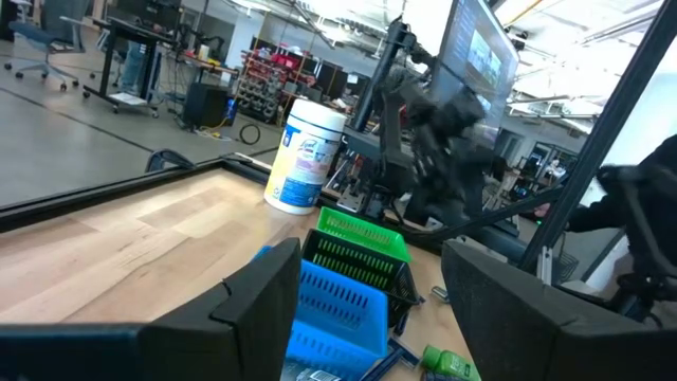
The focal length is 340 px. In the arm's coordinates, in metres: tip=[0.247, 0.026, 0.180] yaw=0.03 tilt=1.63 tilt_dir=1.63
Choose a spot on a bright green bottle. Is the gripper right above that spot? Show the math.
Bright green bottle: pixel (442, 361)
Spot straight below the gripper: below the picture
Offset right in the picture ≈ 0.175 m
Offset up in the picture ≈ 0.211 m
Picture right, in the arm's axes = (cos(yaw), sin(yaw)) = (cos(0.03), sin(0.03)) = (1.000, 0.030)
Picture up, in the arm's axes = (-sin(yaw), cos(yaw)) = (-0.030, 1.000)
Move = offset right × picture right + offset up × picture up = 0.175 × (1.000, 0.030) + 0.211 × (-0.030, 1.000) = (0.169, 0.216) m
Goal = tip + move = (0.247, 0.026) + (0.169, 0.216) = (0.416, 0.242) m
Length of the move = √(0.169² + 0.216²) = 0.274 m
Lined up (within 0.02 m)? 0.274 ≥ 0.02, so no
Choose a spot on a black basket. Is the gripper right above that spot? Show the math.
Black basket: pixel (342, 255)
Spot straight below the gripper: below the picture
Offset right in the picture ≈ 0.045 m
Offset up in the picture ≈ 0.323 m
Picture right, in the arm's axes = (cos(yaw), sin(yaw)) = (cos(0.03), sin(0.03)) = (1.000, 0.030)
Picture up, in the arm's axes = (-sin(yaw), cos(yaw)) = (-0.030, 1.000)
Move = offset right × picture right + offset up × picture up = 0.045 × (1.000, 0.030) + 0.323 × (-0.030, 1.000) = (0.035, 0.324) m
Goal = tip + move = (0.247, 0.026) + (0.035, 0.324) = (0.282, 0.350) m
Length of the move = √(0.035² + 0.324²) = 0.326 m
Lined up (within 0.02 m)? 0.326 ≥ 0.02, so no
